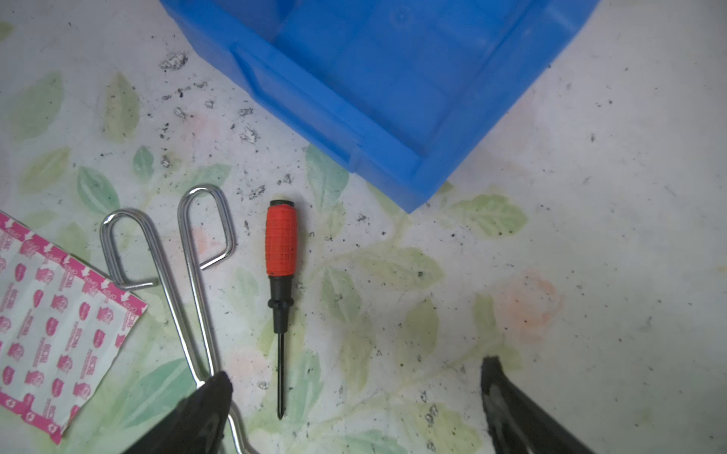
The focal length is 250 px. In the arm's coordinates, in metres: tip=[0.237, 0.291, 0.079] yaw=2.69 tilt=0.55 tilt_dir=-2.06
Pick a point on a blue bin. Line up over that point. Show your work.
Blue bin: at (299, 98)
Going straight down, the gripper lands at: (351, 330)
Gap right in the picture ≈ -0.025 m
Gap up in the picture ≈ 0.116 m
Picture right, in the arm's axes = (cos(yaw), sin(yaw)) = (cos(2.69), sin(2.69)) = (-0.900, 0.436)
Picture up, in the arm's axes = (-sin(yaw), cos(yaw)) = (-0.436, -0.900)
Move = gap right × picture right + gap up × picture up = -0.025 × (-0.900, 0.436) + 0.116 × (-0.436, -0.900) = (-0.028, -0.115) m
New position = tip + move = (0.237, 0.291) + (-0.028, -0.115) = (0.209, 0.176) m
Distance to move = √((-0.028)² + (-0.115)²) = 0.118 m
Already lined up (within 0.02 m)? 0.118 ≥ 0.02, so no
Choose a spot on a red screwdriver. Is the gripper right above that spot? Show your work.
Red screwdriver: at (280, 252)
Going straight down, the gripper lands at: (351, 330)
Gap right in the picture ≈ -0.042 m
Gap up in the picture ≈ 0.047 m
Picture right, in the arm's axes = (cos(yaw), sin(yaw)) = (cos(2.69), sin(2.69)) = (-0.900, 0.436)
Picture up, in the arm's axes = (-sin(yaw), cos(yaw)) = (-0.436, -0.900)
Move = gap right × picture right + gap up × picture up = -0.042 × (-0.900, 0.436) + 0.047 × (-0.436, -0.900) = (0.017, -0.061) m
New position = tip + move = (0.237, 0.291) + (0.017, -0.061) = (0.254, 0.230) m
Distance to move = √(0.017² + (-0.061)²) = 0.063 m
Lined up (within 0.02 m)? 0.063 ≥ 0.02, so no
